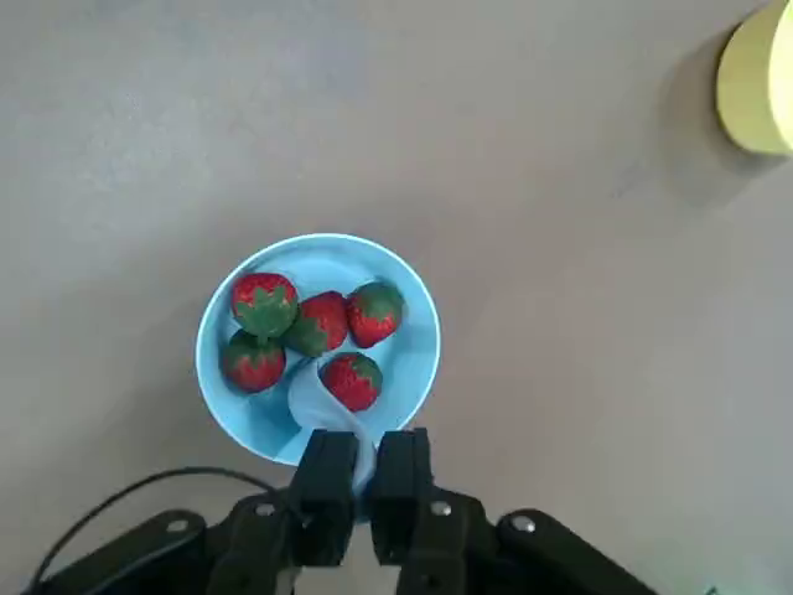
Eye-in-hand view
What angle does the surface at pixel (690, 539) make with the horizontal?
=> 0°
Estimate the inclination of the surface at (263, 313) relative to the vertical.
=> 85°
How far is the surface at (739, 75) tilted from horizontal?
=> 74°
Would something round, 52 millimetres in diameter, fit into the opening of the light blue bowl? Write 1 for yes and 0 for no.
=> 1
